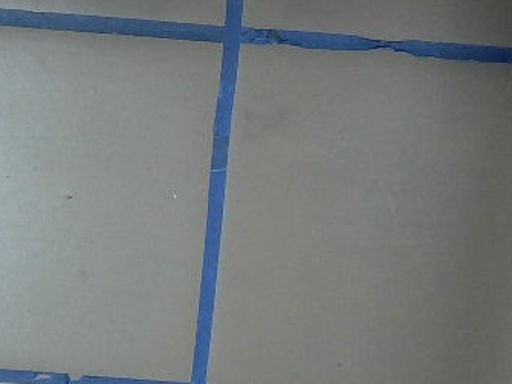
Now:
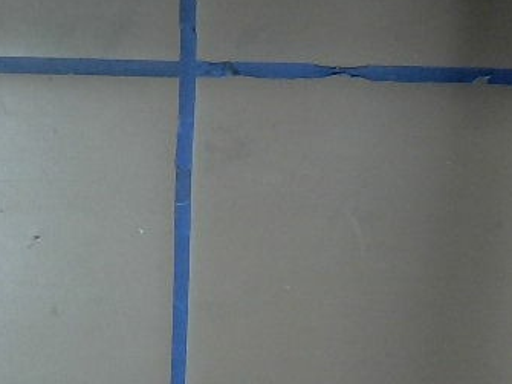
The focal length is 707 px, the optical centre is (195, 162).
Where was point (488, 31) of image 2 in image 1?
out of view
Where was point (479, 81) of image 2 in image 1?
out of view
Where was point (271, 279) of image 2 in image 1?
[301, 250]
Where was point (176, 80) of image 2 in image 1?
[220, 45]
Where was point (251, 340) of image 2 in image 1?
[277, 311]
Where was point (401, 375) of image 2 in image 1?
[424, 353]
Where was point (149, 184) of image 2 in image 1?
[185, 149]
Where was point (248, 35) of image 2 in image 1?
[295, 3]
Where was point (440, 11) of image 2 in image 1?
out of view
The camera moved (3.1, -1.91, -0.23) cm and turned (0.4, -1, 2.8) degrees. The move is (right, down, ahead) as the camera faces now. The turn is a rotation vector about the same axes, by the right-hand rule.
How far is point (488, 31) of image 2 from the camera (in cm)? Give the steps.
Match in image 1: out of view, so can't triangulate
Depth by eye ≈ 42.7 cm
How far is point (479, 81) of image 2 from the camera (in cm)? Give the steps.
Match in image 1: out of view, so can't triangulate
Depth by eye ≈ 43.4 cm
